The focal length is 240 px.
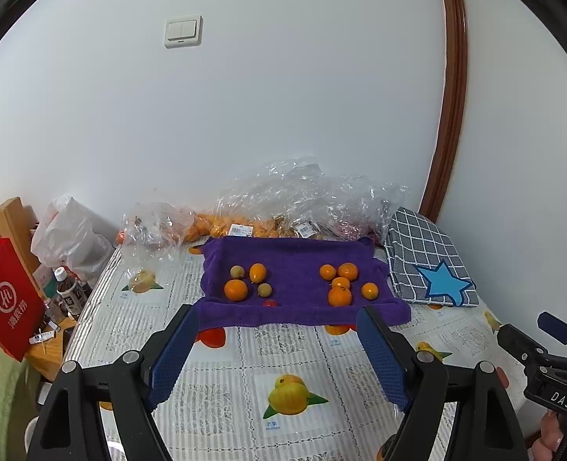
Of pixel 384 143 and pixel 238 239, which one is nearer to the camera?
pixel 238 239

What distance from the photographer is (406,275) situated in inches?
18.89

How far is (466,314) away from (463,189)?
0.424 metres

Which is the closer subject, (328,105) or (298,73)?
(298,73)

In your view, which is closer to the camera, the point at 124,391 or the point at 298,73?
the point at 124,391

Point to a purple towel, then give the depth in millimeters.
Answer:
(300,281), 464 millimeters

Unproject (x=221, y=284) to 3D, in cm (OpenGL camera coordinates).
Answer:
(-11.2, -9.6, -41.7)

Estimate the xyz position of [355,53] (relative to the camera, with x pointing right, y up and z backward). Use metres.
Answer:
(0.195, 0.480, -0.497)

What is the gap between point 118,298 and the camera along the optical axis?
1.178 ft

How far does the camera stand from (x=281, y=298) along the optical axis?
1.375 feet

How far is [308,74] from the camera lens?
516 millimetres

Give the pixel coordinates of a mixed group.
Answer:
[248,280]

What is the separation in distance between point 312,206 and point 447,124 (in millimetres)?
551

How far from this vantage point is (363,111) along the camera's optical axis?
1.929 ft

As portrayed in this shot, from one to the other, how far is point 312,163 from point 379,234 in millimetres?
260

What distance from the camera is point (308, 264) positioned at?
0.516m

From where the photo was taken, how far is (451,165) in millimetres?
643

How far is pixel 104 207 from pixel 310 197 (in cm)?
60.3

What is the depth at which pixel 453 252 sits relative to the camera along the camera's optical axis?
1.792 ft
